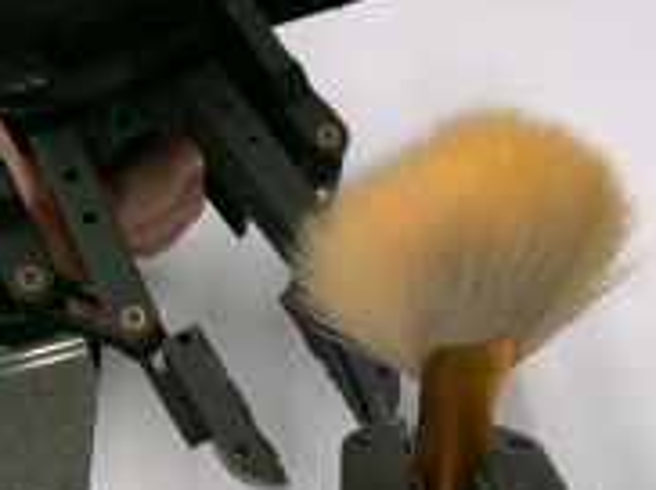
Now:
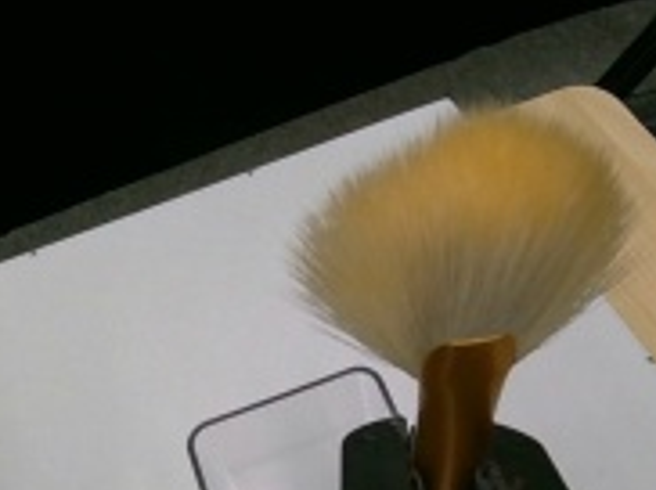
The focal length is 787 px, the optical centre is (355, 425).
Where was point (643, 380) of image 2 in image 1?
out of view
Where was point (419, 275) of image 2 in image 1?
moved
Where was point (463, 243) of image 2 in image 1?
moved
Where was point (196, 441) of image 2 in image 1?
out of view
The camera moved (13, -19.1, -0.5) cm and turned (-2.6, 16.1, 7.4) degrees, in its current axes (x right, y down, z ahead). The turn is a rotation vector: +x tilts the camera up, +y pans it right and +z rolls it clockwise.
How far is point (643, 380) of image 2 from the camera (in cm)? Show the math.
Match in image 1: out of view, so can't triangulate
Depth by eye ≈ 35.7 cm
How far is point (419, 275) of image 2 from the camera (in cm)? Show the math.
Match in image 1: it moved, so can't triangulate
Depth by eye ≈ 8.4 cm
